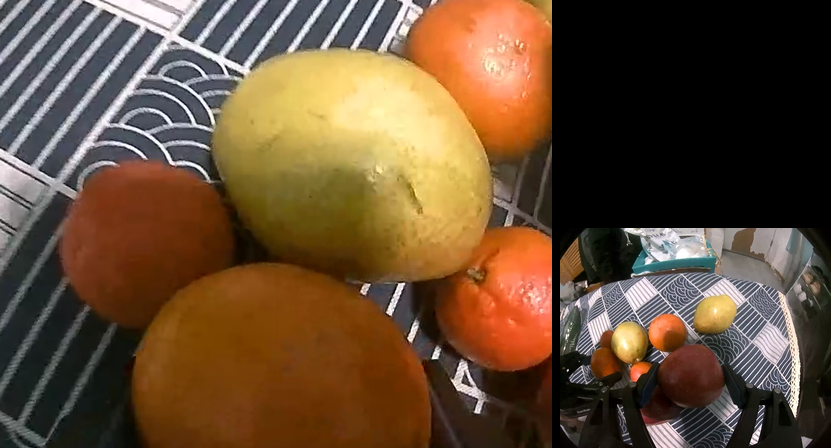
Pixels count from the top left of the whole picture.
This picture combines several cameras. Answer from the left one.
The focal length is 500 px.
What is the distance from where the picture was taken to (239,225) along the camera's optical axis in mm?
134

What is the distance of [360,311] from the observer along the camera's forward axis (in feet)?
0.306

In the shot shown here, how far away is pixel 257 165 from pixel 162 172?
0.025 m

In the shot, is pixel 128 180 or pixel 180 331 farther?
pixel 128 180

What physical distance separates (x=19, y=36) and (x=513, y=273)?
190 millimetres

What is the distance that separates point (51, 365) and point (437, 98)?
0.132m

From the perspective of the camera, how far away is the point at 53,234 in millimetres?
148

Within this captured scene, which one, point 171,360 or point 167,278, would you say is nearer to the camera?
point 171,360

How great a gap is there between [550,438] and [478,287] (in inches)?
1.98

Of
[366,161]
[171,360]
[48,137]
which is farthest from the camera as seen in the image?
[48,137]

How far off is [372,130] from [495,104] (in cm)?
6.0

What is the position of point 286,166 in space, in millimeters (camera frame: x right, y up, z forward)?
(2, 13, 115)

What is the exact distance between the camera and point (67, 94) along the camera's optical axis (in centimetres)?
16.5

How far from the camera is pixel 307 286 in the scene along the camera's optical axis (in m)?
0.094

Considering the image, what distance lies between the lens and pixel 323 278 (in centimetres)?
10.0

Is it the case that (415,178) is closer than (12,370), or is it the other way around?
(415,178)

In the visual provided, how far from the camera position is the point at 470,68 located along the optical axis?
0.469ft

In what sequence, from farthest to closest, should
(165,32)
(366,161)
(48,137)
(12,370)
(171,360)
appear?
1. (165,32)
2. (48,137)
3. (12,370)
4. (366,161)
5. (171,360)

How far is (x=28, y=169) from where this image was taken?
153 mm

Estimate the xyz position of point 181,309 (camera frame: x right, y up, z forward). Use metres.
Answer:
(-0.018, -0.016, 0.092)

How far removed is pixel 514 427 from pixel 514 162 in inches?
4.08

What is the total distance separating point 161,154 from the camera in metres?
0.165

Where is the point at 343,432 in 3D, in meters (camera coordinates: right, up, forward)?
(0.011, -0.035, 0.079)
